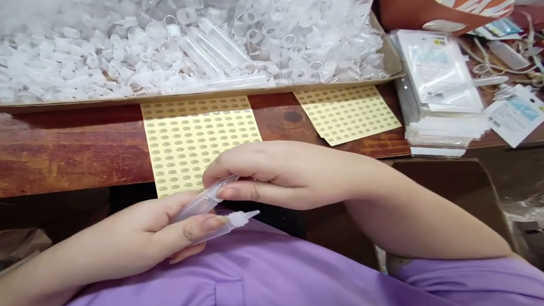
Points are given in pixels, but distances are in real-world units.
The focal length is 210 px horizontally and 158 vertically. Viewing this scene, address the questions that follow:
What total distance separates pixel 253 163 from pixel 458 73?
36.8 cm

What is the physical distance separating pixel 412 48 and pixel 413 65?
36 mm

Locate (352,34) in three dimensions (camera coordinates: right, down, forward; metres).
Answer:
(0.095, -0.198, 0.298)

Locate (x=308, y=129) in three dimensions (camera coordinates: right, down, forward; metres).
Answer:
(0.041, -0.038, 0.278)

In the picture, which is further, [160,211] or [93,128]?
[93,128]

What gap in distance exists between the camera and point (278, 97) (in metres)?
0.272

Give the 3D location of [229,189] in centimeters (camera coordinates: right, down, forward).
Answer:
(-2.9, 3.3, 13.9)

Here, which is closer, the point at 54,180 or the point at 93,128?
the point at 54,180

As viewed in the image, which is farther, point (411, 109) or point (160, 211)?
point (411, 109)

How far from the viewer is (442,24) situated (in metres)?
0.373

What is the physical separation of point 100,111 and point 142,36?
112 millimetres

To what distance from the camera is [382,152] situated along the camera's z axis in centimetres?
31.9

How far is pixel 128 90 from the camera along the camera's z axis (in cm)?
17.8

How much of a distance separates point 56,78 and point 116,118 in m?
0.068

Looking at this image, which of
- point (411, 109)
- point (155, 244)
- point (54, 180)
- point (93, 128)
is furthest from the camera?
point (411, 109)

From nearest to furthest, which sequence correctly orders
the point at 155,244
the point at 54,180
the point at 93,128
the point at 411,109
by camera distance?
the point at 155,244
the point at 54,180
the point at 93,128
the point at 411,109

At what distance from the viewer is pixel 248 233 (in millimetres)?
224

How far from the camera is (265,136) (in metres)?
0.248

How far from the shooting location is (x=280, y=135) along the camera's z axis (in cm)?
25.8

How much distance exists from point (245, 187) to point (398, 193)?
11.3cm

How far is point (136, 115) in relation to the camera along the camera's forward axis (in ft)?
0.619

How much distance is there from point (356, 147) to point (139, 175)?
0.261 metres

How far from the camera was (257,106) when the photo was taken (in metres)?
0.255
